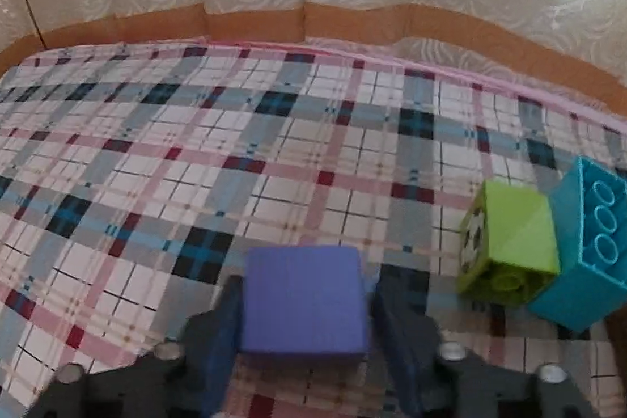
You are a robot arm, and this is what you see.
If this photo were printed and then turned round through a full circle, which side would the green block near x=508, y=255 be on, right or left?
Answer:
right
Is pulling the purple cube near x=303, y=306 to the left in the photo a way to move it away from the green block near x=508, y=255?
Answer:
yes
